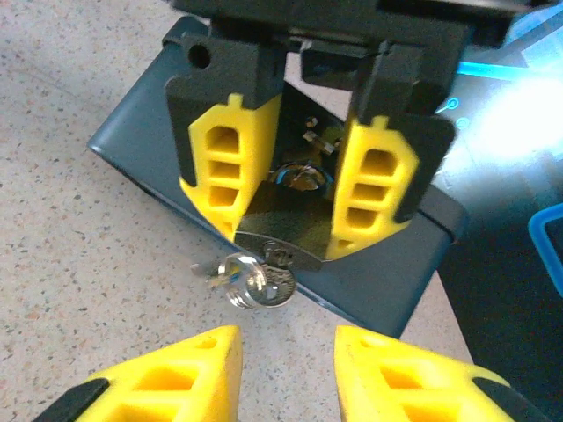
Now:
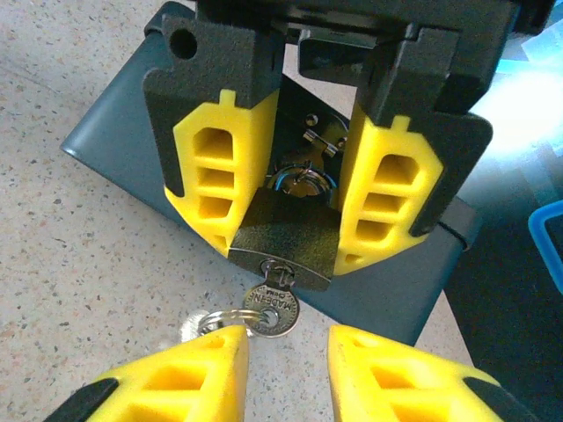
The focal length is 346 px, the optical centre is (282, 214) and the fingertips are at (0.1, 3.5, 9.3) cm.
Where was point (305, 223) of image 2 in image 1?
[302, 212]
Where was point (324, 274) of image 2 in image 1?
[317, 255]
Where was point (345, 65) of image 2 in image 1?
[342, 72]
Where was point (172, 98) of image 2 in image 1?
[189, 100]
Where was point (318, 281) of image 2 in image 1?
[313, 262]
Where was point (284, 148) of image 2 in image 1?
[286, 146]
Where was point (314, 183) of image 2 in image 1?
[312, 178]
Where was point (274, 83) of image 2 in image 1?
[276, 89]
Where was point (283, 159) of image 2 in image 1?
[285, 156]
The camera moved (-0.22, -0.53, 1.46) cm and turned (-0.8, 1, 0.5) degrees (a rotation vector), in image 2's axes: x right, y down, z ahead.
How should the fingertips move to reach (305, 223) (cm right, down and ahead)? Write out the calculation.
Same point in image 1: (302, 212)
Lens distortion: small
With the camera's turn undone = (302, 212) rotated by (0.8, -1, -0.5) degrees = (296, 207)
Parallax in y = 207 − 223 = -16 px
Pixels from centre = 207 − 214 = -7 px
Depth = (focal length × move down − pixels from centre × move ahead) ÷ parallax = (346 × (-0.53) − (-7) × 1.46) ÷ (-16) = (-183.38 − (-10.22)) ÷ (-16) = -173.16 ÷ (-16) = 10.8 cm
Right of the camera = (x − centre x) × depth ÷ focal length = (305 − 282) × 10.8 ÷ 346 = 0.7 cm
Down from the camera = (y − centre y) × depth ÷ focal length = (223 − 214) × 10.8 ÷ 346 = 0.3 cm
Offset = (right, down, depth) − fingertips = (0.7, 0.3, 10.8) − (0.1, 3.5, 9.3) = (0.6, -3.2, 1.5) cm
Between the fingers? no
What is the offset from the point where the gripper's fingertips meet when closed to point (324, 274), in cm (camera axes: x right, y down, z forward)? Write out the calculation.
Same point in image 1: (317, 255)
Lens distortion: small
With the camera's turn undone = (317, 255) rotated by (0.8, -1, -0.5) degrees = (311, 250)
Parallax in y = 250 − 274 = -24 px
Pixels from centre = 250 − 214 = 36 px
Depth = (focal length × move down − pixels from centre × move ahead) ÷ parallax = (346 × (-0.53) − 36 × 1.46) ÷ (-24) = (-183.38 − 52.56) ÷ (-24) = -235.94 ÷ (-24) = 9.8 cm
Right of the camera = (x − centre x) × depth ÷ focal length = (324 − 282) × 9.8 ÷ 346 = 1.2 cm
Down from the camera = (y − centre y) × depth ÷ focal length = (274 − 214) × 9.8 ÷ 346 = 1.7 cm
Offset = (right, down, depth) − fingertips = (1.2, 1.7, 9.8) − (0.1, 3.5, 9.3) = (1.1, -1.8, 0.5) cm
Between the fingers? maybe
